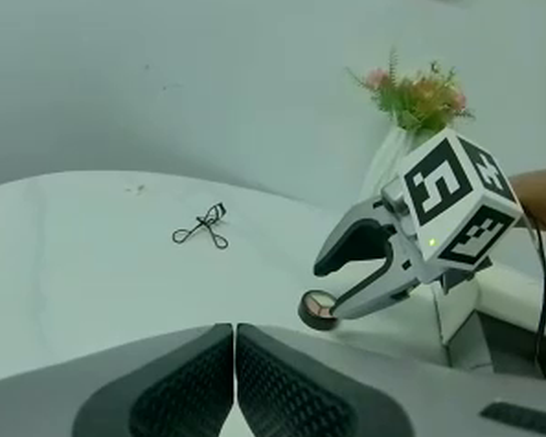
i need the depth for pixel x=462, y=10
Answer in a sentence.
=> Seen from the camera, pixel x=462, y=10 lies at a depth of 0.390 m.
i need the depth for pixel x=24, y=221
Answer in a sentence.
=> Seen from the camera, pixel x=24, y=221 lies at a depth of 0.314 m.
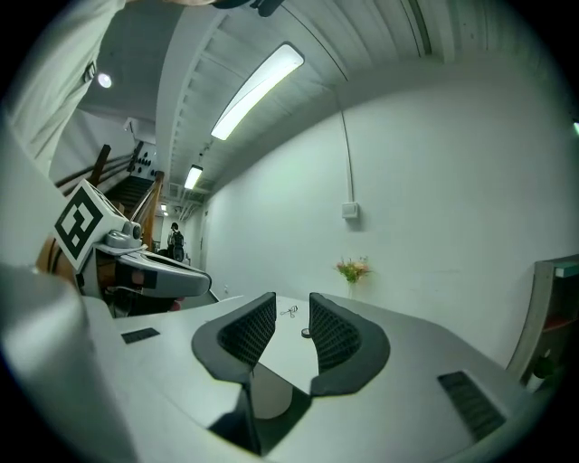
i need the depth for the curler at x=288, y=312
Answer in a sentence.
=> Seen from the camera, the curler at x=288, y=312 lies at a depth of 0.691 m.
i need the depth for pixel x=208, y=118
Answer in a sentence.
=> Seen from the camera, pixel x=208, y=118 lies at a depth of 1.373 m.
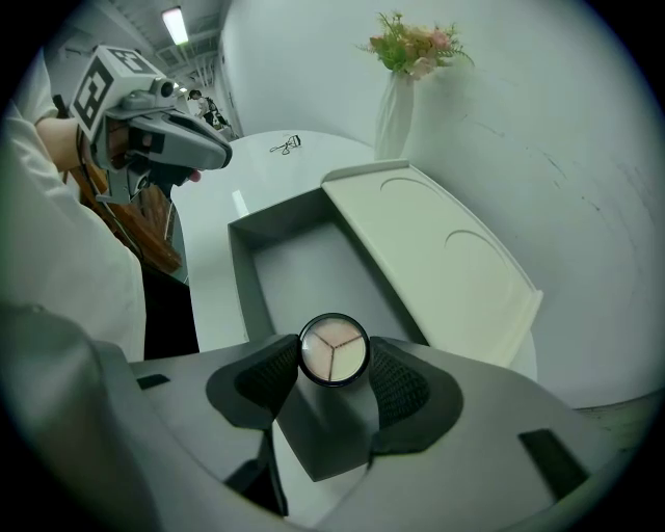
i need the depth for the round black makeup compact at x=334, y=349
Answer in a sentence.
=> Seen from the camera, the round black makeup compact at x=334, y=349 lies at a depth of 0.107 m.
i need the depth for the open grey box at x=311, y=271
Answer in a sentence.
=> Seen from the camera, the open grey box at x=311, y=271 lies at a depth of 0.186 m.
